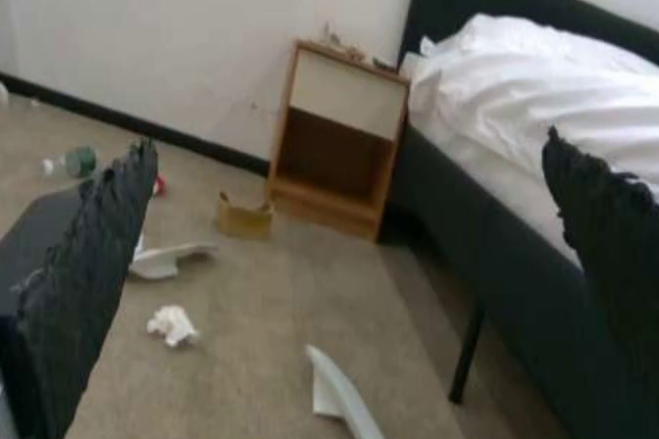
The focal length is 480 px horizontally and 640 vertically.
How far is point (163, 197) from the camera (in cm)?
142.3
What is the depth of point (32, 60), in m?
1.794
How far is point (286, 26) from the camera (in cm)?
184.2
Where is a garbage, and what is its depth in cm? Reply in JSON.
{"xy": [172, 320], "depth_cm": 88.8}
